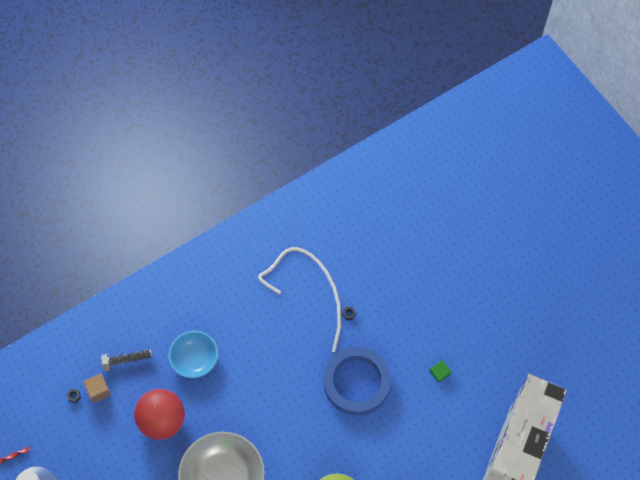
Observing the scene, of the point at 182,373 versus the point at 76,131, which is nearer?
the point at 182,373

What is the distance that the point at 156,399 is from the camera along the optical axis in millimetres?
1706

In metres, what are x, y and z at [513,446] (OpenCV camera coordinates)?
(0.268, 0.286, 1.555)

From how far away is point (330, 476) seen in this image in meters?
1.666

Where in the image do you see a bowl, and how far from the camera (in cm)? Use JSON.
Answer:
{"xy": [193, 354], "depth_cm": 180.5}

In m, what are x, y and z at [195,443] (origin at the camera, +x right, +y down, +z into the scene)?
(-0.190, 0.311, 1.716)

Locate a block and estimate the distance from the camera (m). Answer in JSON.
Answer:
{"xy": [440, 371], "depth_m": 1.781}

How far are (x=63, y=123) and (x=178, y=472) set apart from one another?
1258 mm

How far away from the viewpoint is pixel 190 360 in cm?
180.1

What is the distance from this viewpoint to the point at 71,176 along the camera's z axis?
2648mm

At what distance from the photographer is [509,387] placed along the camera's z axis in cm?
178.4

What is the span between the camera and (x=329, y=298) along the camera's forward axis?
1.848 meters

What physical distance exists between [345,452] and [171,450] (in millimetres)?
270

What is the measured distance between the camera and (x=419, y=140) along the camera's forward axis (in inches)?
77.58

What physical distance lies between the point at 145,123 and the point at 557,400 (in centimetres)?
144.6

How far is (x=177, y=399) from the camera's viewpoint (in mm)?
1724

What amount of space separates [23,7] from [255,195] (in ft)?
2.639

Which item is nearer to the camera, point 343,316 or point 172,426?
point 172,426
